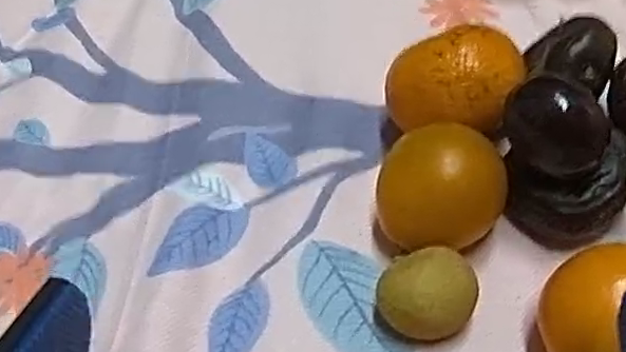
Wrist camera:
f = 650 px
Turn this picture through a half turn: is the small tan fruit at pixel (430, 291) then on the right or left of it? left
Which side edge of the image does the small tan fruit at pixel (430, 291) fail to be nearer to than the smooth orange fruit at pixel (582, 295), left or right? right
